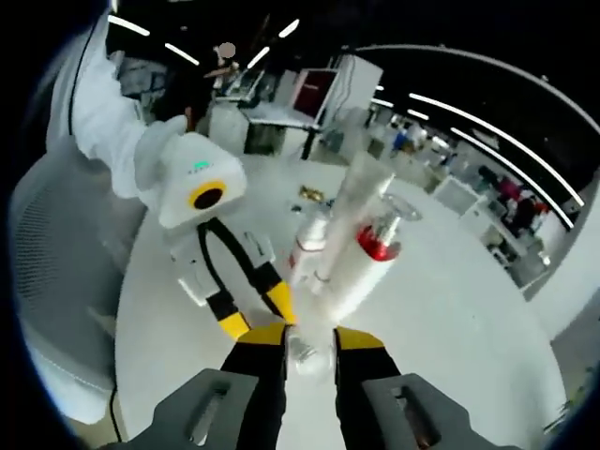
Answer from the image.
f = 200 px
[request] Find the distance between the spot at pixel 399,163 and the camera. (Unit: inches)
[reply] Somewhere near 96.1 in.
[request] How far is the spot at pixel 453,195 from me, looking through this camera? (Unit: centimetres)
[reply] Roughly 139.1 cm from the viewpoint.
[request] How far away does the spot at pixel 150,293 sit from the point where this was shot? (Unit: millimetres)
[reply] 177 mm.
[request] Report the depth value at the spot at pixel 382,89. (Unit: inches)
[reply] Depth: 140.3 in.
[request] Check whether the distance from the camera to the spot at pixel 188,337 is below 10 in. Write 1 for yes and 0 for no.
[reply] 1
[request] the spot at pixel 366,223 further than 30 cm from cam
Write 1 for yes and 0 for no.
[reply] 0
